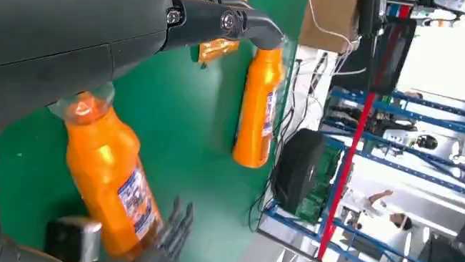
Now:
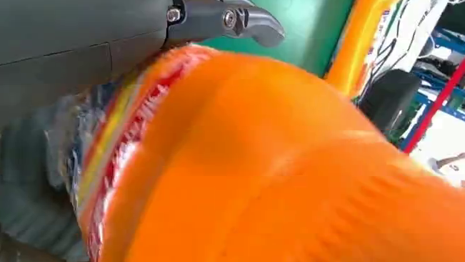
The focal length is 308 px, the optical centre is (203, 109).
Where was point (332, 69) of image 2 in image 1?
[238, 143]
